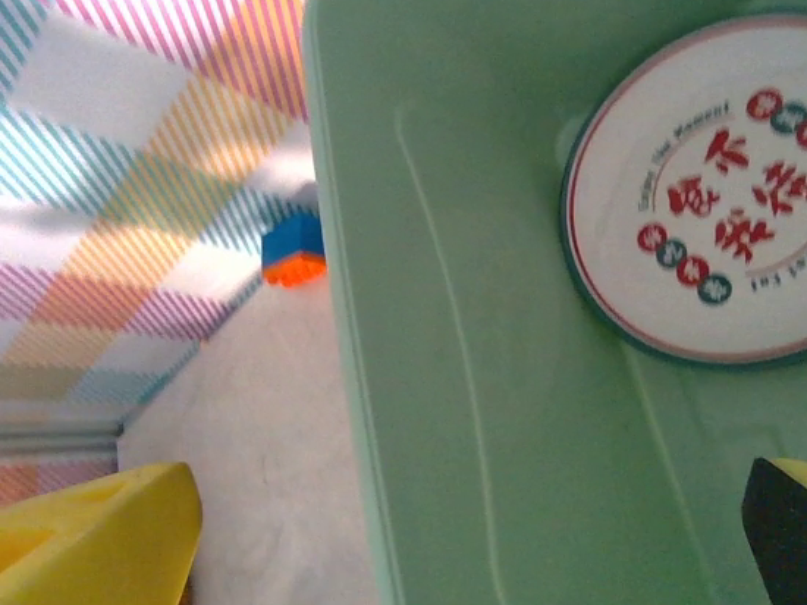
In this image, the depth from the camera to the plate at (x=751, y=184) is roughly 0.293 m.
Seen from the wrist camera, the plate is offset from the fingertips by 0.145 m to the right.
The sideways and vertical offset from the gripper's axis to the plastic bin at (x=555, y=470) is 0.038 m to the right and 0.112 m down.
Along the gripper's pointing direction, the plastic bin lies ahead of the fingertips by 0.116 m.
